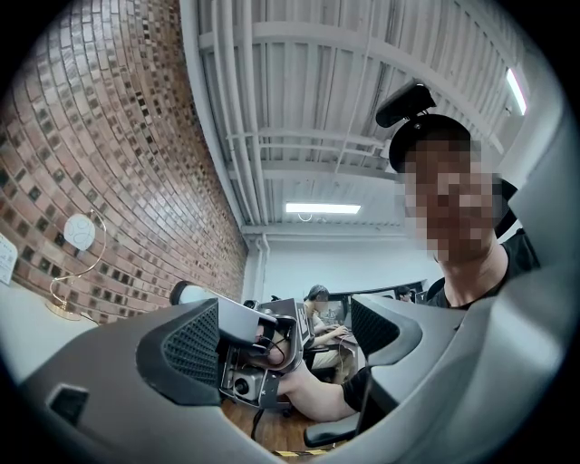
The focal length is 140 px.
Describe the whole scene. This is a wide, fisheye view of an indoor room with a brick wall on the left and a white ceiling with exposed beams and pipes. A person in a dark cap, whose face is pixelated, leans in on the right, and someone else sits in the background. Grey gripper parts with dark textured pads fill the lower part of the view.
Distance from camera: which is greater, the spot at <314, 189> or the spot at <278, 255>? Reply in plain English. The spot at <278, 255>, by depth.
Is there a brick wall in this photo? Yes, there is a brick wall on the left side.
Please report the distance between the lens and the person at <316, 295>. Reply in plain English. It's 138 cm away.
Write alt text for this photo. Fisheye view past grey gripper parts of a person in a dark cap with a pixelated face, in a room with a brick wall.
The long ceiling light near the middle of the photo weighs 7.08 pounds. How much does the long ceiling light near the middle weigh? It weighs 7.08 pounds.
